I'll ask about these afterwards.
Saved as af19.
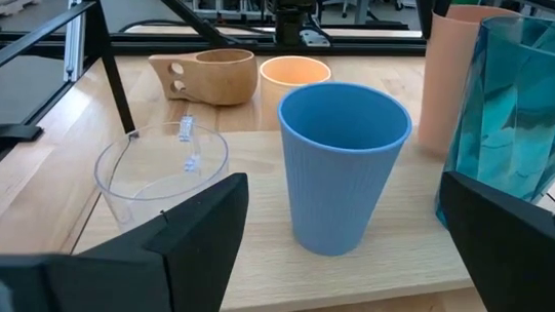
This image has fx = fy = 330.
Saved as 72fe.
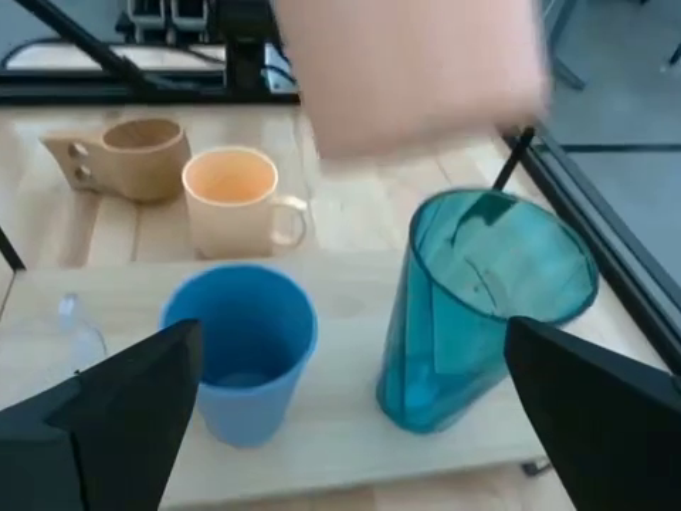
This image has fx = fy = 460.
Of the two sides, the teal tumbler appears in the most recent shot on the right.
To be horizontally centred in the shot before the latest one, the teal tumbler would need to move left.
